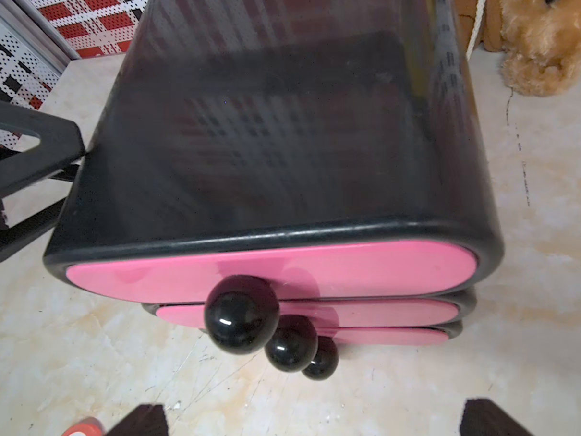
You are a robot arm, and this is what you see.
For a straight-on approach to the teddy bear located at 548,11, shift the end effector 198mm to the right and 130mm up.
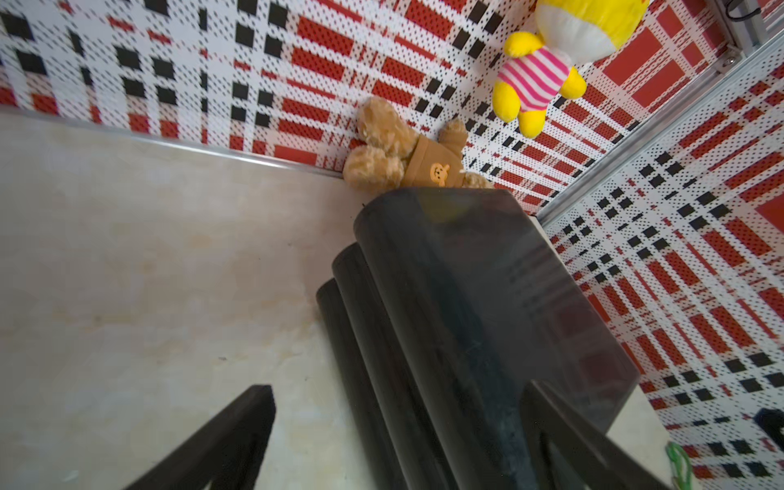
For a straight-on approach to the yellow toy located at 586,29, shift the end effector 212mm to the right and 147mm up.
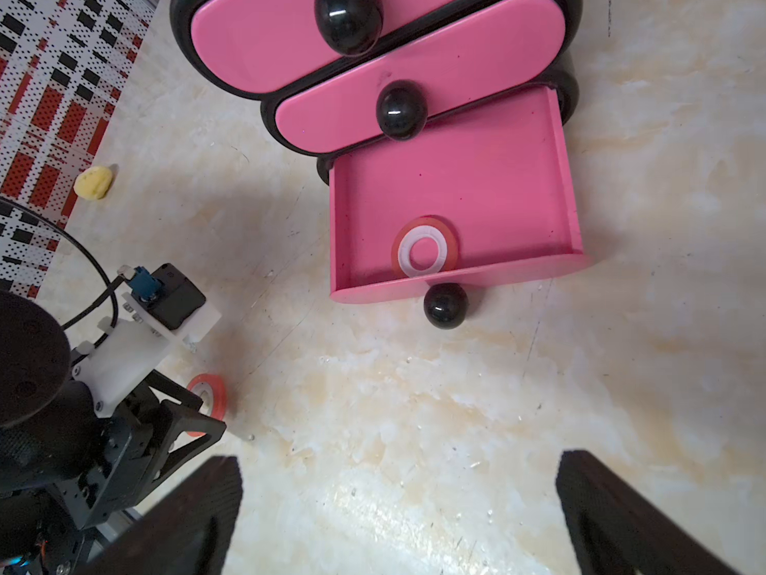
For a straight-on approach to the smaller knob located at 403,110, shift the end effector 4mm to the right and 82mm up.
